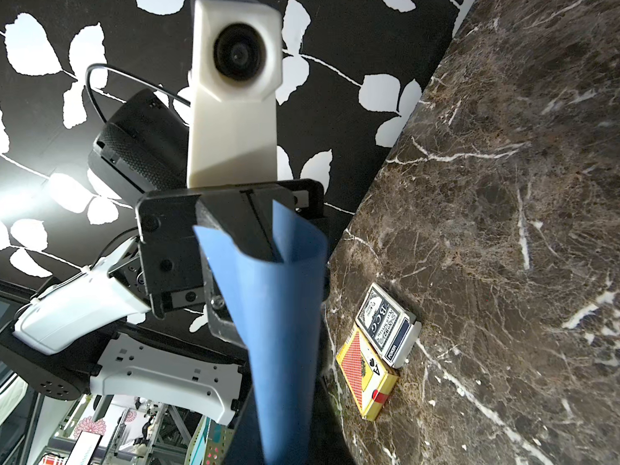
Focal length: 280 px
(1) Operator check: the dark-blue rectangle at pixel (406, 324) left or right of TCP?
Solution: Relative to the end effector, the dark-blue rectangle at pixel (406, 324) falls on the right.
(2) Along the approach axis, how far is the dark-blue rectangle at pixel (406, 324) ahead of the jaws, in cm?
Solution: The dark-blue rectangle at pixel (406, 324) lies ahead of the gripper tips, along the gripper axis, by 19.7 cm.
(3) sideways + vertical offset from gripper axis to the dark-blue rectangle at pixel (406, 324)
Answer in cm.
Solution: The sideways and vertical offset from the gripper's axis to the dark-blue rectangle at pixel (406, 324) is 14.9 cm right and 17.4 cm down.
